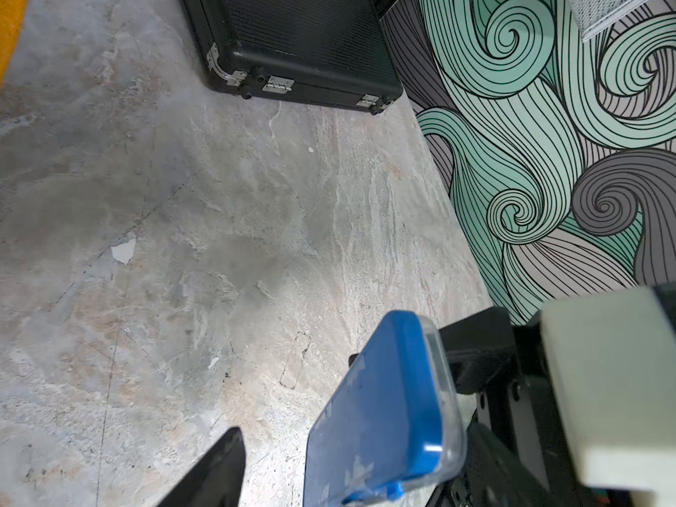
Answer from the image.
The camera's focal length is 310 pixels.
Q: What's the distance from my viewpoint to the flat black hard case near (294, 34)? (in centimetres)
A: approx. 36.7 centimetres
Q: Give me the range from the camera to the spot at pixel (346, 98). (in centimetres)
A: approx. 45.0 centimetres
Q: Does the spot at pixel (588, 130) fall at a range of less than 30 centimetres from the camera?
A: nope
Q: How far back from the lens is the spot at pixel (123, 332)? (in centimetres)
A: approx. 25.1 centimetres
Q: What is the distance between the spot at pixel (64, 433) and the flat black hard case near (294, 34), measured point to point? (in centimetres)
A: approx. 40.3 centimetres
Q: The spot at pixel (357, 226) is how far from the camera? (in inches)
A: approx. 17.5 inches
